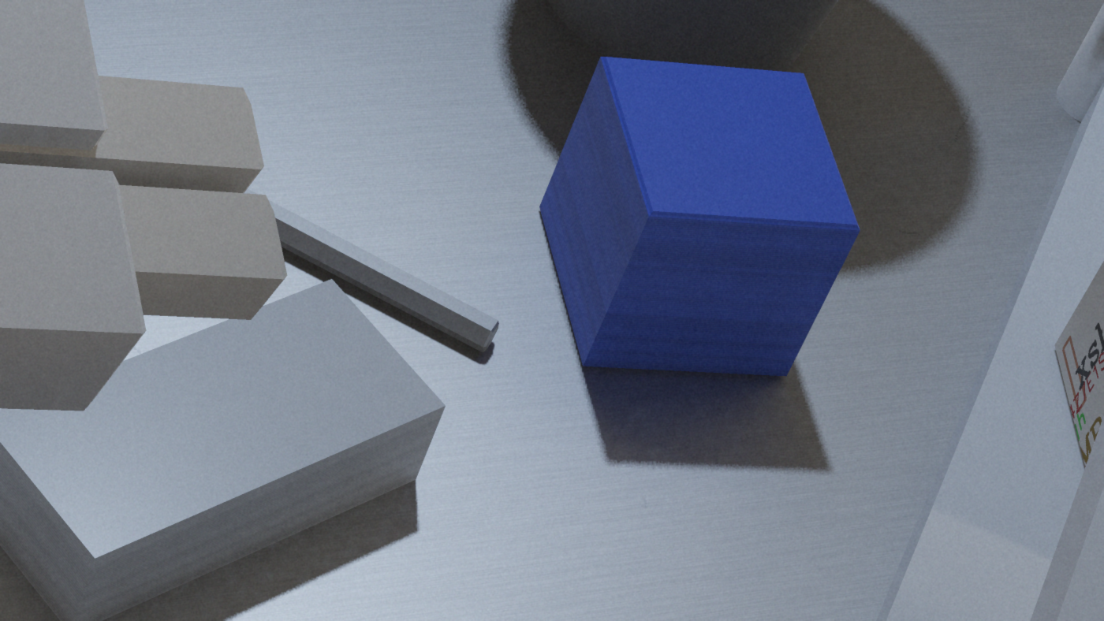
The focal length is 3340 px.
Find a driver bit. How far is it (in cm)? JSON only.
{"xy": [384, 280], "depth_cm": 62.8}
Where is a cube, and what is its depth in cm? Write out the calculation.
Location: (695, 217)
Edge pixels: (692, 370), (707, 66)
Size in the image = √((707 - 692)² + (370 - 66)²) = 304 px
Physical size ≈ 5.8 cm
Distance = focal length · physical size / size in the image = 3340 · 5.8 / 304 = 63.7 cm
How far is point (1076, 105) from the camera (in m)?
0.73
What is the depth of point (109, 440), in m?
0.56
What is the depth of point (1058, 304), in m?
0.66
